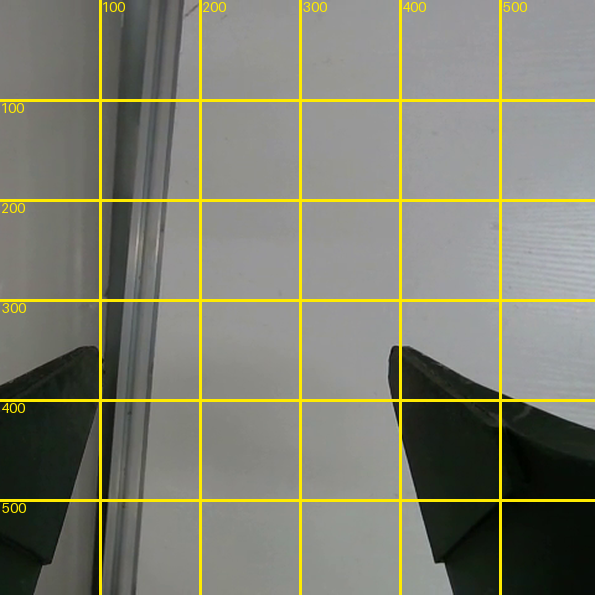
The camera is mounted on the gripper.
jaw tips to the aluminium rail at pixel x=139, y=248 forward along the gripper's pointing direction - 22.9 cm
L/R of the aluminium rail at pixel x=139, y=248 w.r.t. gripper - left
